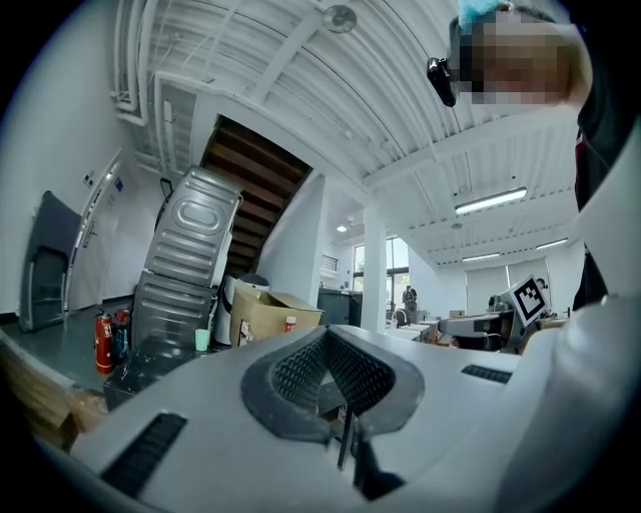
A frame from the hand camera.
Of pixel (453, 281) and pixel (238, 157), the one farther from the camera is pixel (453, 281).
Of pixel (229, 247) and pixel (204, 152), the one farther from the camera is pixel (229, 247).
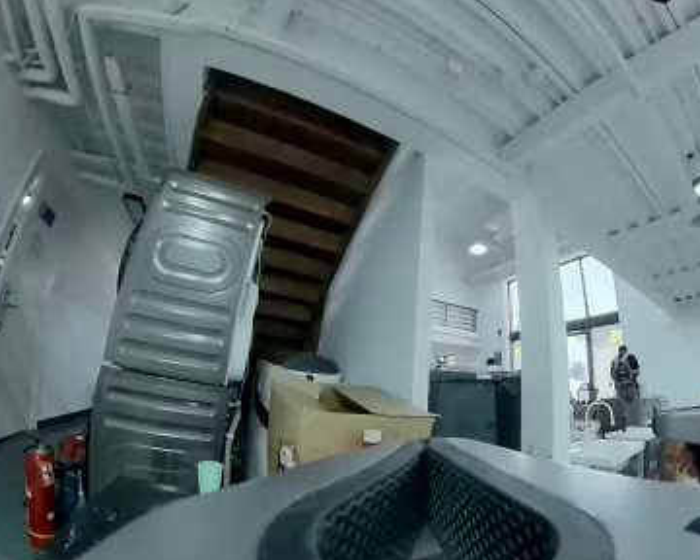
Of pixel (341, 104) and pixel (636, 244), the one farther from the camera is pixel (636, 244).
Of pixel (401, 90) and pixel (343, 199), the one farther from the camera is pixel (343, 199).
